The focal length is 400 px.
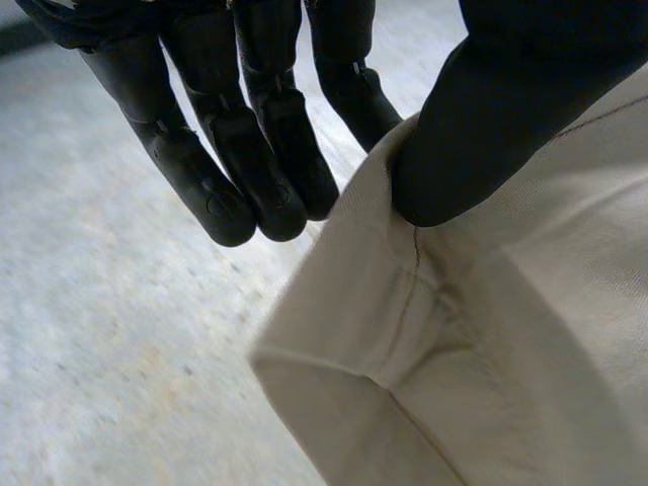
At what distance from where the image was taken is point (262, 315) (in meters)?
0.581

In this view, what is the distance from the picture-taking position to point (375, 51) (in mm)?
947

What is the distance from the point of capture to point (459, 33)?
3.177 feet
